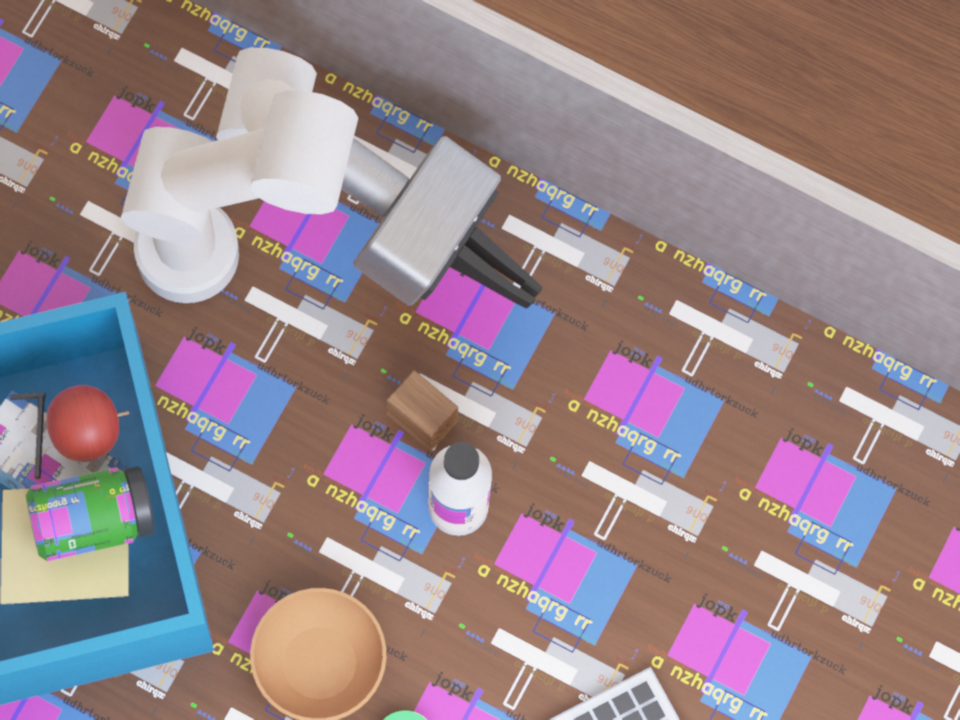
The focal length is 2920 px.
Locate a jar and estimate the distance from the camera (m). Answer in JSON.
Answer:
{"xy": [89, 512], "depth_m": 2.433}

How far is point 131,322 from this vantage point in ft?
8.236

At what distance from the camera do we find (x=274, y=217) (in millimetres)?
2668

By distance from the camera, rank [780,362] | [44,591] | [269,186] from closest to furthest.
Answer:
[269,186] → [44,591] → [780,362]

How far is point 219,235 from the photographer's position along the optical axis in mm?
2625

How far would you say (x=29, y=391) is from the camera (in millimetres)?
2612

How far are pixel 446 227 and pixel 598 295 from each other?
0.200m

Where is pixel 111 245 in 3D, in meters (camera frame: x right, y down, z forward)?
(-0.335, -0.104, 2.656)

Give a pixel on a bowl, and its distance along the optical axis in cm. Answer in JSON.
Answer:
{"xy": [318, 655], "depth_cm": 254.8}

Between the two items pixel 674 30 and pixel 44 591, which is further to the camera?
pixel 674 30

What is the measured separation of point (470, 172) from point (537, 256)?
15.0cm

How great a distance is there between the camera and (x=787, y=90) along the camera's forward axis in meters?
3.603

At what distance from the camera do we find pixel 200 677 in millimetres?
2544

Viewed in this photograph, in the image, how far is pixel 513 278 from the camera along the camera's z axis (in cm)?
256.2

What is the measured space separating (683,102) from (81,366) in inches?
47.02

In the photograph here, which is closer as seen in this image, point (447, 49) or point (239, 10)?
point (447, 49)

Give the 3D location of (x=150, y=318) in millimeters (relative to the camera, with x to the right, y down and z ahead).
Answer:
(-298, -37, 2637)

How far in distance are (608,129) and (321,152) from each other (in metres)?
0.307

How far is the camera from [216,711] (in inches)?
99.83
